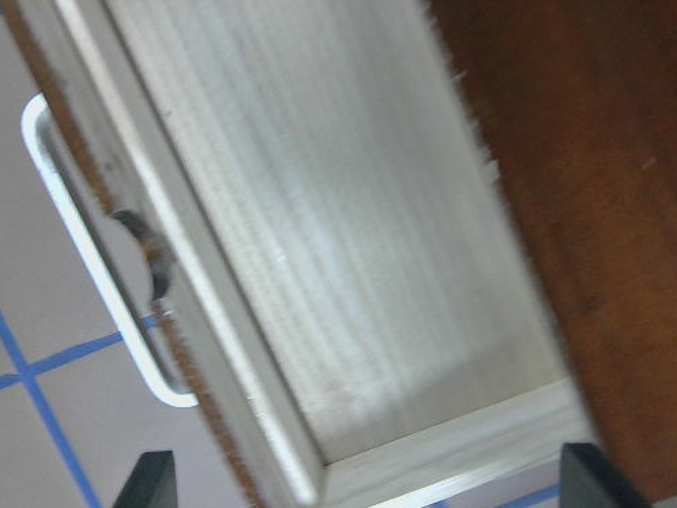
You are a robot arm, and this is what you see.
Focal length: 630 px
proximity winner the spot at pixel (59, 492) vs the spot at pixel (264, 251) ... The spot at pixel (264, 251).
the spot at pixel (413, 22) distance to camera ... 312mm.
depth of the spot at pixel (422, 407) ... 349mm.
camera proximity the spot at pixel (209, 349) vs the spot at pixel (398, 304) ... The spot at pixel (209, 349).
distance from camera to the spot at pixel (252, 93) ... 317mm.
